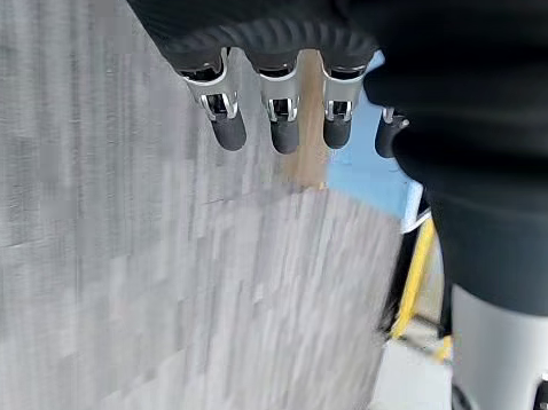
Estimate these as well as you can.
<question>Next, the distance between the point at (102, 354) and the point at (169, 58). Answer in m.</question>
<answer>My estimate is 0.817m.</answer>
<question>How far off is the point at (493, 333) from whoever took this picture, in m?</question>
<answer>Depth: 0.061m.</answer>
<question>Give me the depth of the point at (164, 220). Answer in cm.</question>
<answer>Roughly 78.8cm from the viewpoint.</answer>
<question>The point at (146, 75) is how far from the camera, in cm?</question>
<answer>Depth: 66.3cm.</answer>
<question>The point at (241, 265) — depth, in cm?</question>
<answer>That's 103.5cm.</answer>
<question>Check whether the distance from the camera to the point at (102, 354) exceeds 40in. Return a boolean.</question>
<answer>False</answer>
